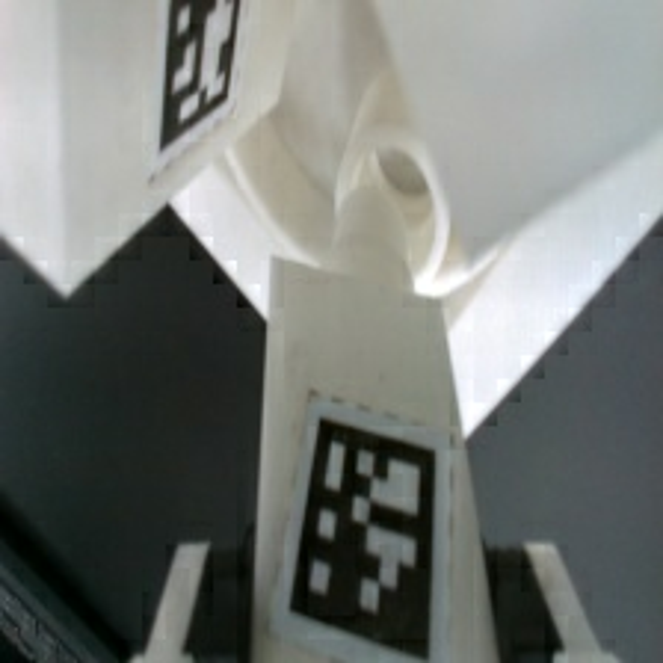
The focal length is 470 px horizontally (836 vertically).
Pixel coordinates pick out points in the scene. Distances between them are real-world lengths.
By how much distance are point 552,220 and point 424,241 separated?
0.118 feet

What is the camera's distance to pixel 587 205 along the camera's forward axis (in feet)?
0.378

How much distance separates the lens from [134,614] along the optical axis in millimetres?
392

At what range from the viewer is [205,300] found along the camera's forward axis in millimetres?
216

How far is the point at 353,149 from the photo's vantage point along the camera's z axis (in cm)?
13.6

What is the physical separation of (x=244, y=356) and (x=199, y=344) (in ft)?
0.080

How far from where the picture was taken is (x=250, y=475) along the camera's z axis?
25.9 centimetres

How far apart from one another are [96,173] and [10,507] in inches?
16.07

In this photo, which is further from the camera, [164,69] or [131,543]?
[131,543]

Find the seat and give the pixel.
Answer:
(356,179)

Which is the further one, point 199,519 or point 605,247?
point 199,519

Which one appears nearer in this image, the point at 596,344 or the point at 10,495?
the point at 596,344

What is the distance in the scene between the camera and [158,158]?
0.092 metres

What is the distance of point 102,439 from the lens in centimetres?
29.8

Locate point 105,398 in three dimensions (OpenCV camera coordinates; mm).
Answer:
(-137, 24, 277)

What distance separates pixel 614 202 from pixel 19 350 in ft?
1.048

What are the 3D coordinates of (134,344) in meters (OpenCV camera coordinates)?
(-0.106, 0.006, 0.248)

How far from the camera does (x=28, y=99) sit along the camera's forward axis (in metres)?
0.069
